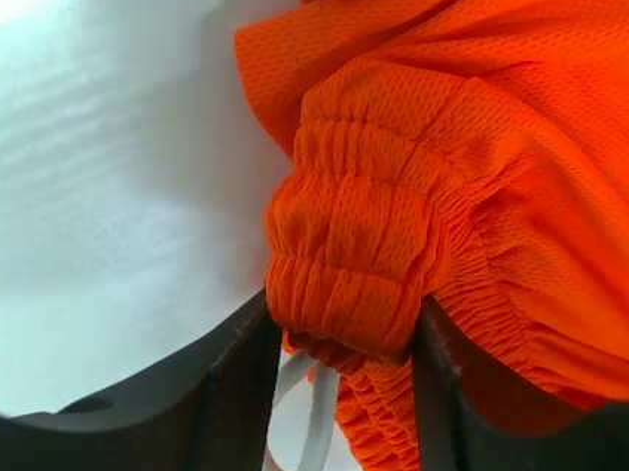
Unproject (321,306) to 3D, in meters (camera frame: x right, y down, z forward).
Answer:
(0.002, 0.015, 0.128)

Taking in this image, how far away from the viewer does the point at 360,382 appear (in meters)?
0.148

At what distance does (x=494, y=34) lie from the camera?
0.135 metres

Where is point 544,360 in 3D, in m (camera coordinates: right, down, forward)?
(0.075, 0.041, 0.185)

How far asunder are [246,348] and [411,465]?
8.2 centimetres

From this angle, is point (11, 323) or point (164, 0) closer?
point (164, 0)

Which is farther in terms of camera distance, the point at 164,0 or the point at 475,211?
the point at 475,211

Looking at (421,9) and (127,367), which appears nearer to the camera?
(421,9)

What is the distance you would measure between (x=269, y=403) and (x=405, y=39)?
8.8 cm

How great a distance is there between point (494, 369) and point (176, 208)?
0.309ft

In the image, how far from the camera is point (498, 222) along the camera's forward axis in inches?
6.22

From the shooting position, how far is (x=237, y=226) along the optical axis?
0.527 ft

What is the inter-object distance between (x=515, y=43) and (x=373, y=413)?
0.328 feet

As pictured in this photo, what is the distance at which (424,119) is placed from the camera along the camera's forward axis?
0.434ft

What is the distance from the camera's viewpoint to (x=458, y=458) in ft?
0.221

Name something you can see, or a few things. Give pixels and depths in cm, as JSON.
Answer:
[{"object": "gathered elastic waistband", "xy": [354, 271], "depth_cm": 12.8}]

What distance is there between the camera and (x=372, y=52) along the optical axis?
13.5 centimetres

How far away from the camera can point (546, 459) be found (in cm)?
4.3
